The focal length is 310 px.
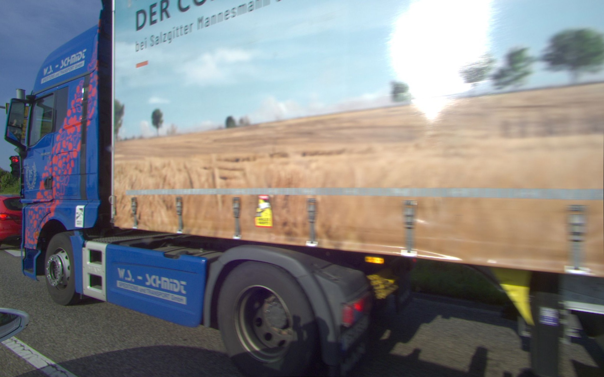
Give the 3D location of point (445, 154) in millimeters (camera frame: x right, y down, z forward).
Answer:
(928, -246, 2000)

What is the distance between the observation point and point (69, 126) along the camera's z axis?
161 inches

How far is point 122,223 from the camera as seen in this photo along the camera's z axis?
329cm

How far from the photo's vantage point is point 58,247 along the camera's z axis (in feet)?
14.1

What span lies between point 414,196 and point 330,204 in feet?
2.21

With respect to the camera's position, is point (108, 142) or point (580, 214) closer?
point (580, 214)

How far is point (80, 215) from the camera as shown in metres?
3.90

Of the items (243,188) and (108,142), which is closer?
(243,188)

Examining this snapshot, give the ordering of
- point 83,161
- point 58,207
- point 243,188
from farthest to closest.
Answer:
point 58,207 > point 83,161 > point 243,188

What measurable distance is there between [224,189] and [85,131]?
2.53 m

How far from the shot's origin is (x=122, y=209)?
3295 mm

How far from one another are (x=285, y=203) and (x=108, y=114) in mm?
2938

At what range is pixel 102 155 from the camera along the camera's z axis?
3.94 meters

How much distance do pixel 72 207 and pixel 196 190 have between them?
2474 mm

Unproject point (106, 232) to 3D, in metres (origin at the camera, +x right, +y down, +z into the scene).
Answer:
(-2.74, 0.52, 4.33)

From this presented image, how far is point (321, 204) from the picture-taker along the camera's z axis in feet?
8.56

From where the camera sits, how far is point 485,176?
2.11m

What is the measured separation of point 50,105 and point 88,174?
68.0 inches

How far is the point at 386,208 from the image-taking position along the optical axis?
240 cm

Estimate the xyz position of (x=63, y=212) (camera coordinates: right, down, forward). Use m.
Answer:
(-3.16, 0.24, 4.09)

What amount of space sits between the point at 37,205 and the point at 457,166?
18.3ft

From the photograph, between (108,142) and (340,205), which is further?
(108,142)

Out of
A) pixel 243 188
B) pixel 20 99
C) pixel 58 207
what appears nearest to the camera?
pixel 243 188
